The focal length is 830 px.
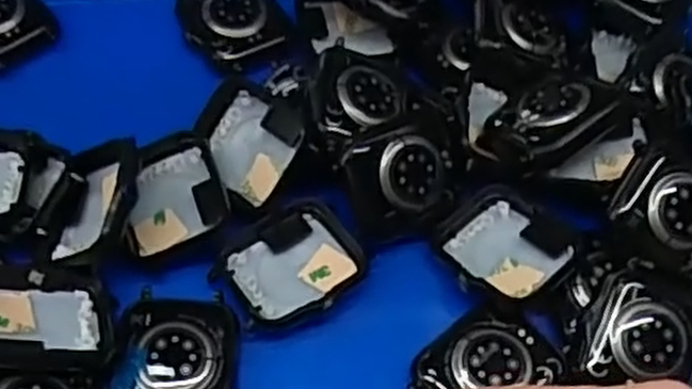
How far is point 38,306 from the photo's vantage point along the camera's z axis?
249mm

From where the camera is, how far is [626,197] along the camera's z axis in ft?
0.869

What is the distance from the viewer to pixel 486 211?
11.35 inches

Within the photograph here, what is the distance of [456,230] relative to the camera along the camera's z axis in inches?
11.09

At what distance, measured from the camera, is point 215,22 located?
31.9cm

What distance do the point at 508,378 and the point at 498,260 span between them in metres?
0.045

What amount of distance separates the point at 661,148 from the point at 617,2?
0.253 feet

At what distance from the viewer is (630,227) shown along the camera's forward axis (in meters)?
0.264

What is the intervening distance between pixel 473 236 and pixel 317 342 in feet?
0.216

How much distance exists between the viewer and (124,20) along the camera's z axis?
0.327 meters

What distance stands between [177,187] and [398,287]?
8.2 centimetres

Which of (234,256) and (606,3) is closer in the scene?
(234,256)

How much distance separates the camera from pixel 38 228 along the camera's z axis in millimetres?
260

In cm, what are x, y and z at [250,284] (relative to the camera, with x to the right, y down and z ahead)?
(-3.1, 2.9, 26.6)

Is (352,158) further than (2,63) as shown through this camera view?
No

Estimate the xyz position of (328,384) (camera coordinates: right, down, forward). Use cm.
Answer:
(-0.5, 6.0, 25.7)

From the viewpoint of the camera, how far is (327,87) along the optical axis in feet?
0.927

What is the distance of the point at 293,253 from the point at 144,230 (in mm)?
50

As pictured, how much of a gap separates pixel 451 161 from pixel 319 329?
0.239 feet

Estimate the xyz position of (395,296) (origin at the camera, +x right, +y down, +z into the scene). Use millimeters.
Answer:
(16, 34, 270)
